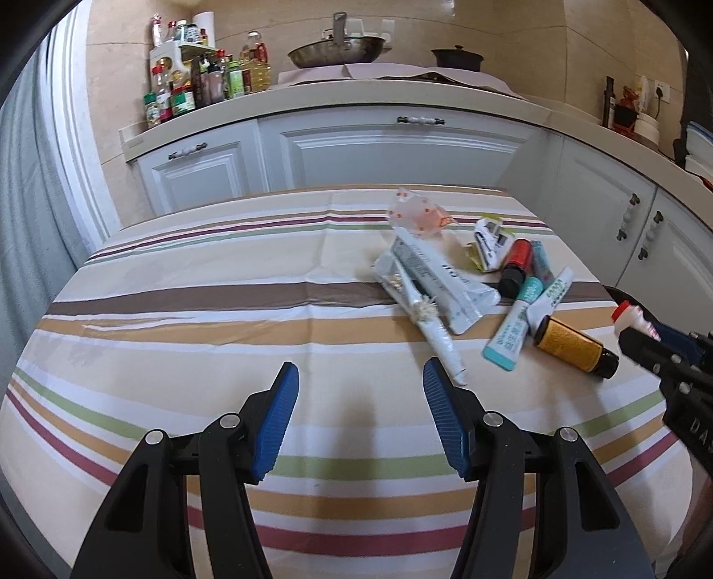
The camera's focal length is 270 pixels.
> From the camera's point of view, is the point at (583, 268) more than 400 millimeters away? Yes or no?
No
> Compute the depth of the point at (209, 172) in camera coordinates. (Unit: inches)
I'd estimate 22.6 inches.
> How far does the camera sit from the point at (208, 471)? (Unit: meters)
0.052 meters.
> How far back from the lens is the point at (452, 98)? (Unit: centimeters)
About 49.6 centimeters from the camera.
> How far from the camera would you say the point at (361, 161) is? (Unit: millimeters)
It's 621 millimeters away.
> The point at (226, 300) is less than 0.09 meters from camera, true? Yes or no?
No
